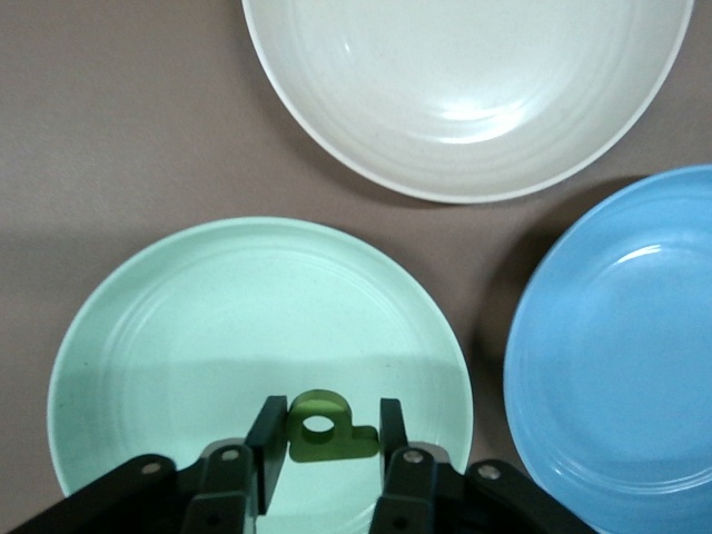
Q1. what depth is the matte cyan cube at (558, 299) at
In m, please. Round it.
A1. No matte cyan cube in view.

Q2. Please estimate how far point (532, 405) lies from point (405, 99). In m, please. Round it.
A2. 0.17

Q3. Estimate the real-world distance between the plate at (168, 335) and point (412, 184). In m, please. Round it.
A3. 0.14

